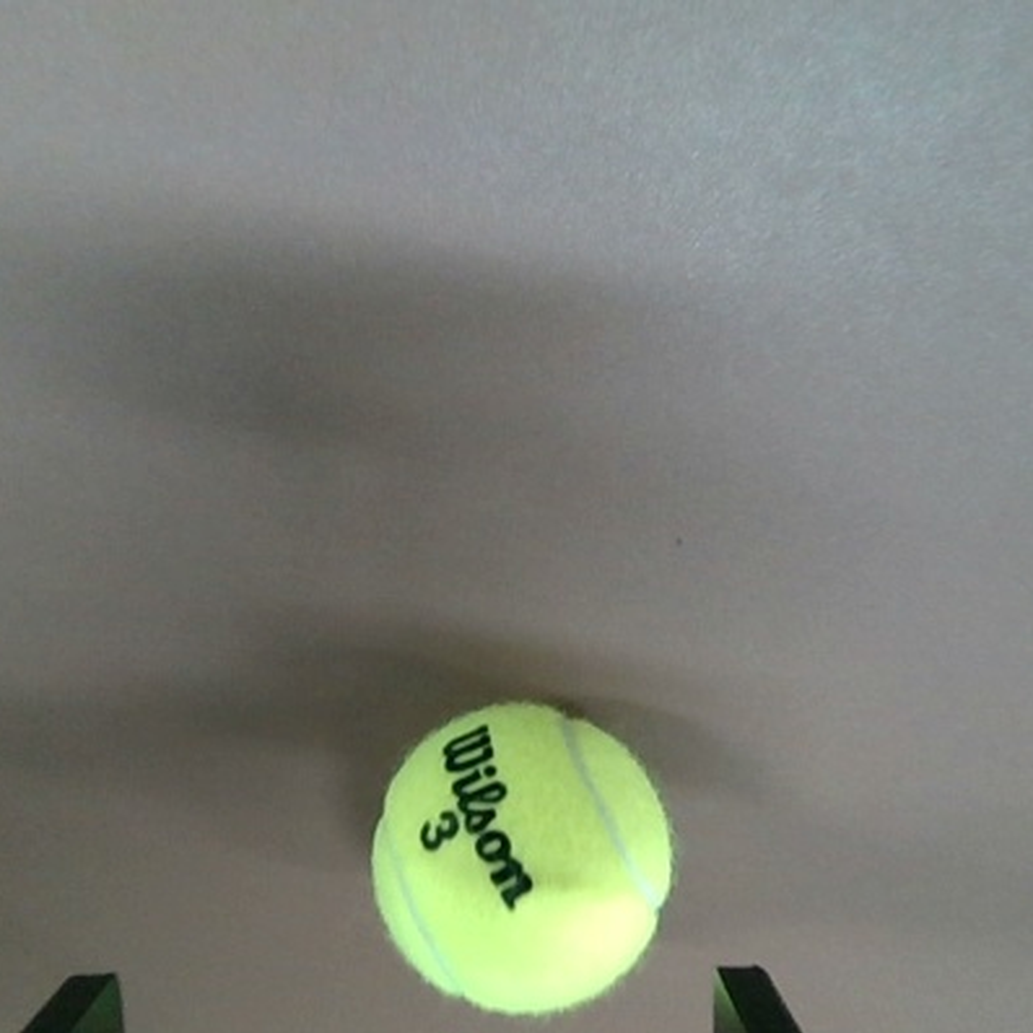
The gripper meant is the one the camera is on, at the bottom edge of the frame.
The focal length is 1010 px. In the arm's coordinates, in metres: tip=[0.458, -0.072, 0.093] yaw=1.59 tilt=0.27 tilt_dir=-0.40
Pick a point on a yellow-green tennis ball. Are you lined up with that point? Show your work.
Yellow-green tennis ball: pixel (522, 831)
Where the gripper would land: (454, 844)
Gap right in the picture: about 0.013 m
Gap up in the picture: about 0.004 m
Picture right, in the arm's axes = (cos(yaw), sin(yaw)) = (cos(1.59), sin(1.59)) = (-0.019, 1.000)
Picture up, in the arm's axes = (-sin(yaw), cos(yaw)) = (-1.000, -0.019)
Move = gap right * picture right + gap up * picture up = 0.013 * (-0.019, 1.000) + 0.004 * (-1.000, -0.019) = (-0.004, 0.013) m
New position = tip + move = (0.458, -0.072) + (-0.004, 0.013) = (0.454, -0.059) m
Length of the move = sqrt((-0.004)^2 + 0.013^2) = 0.014 m
Lined up (within 0.02 m)? 0.014 < 0.02, so yes
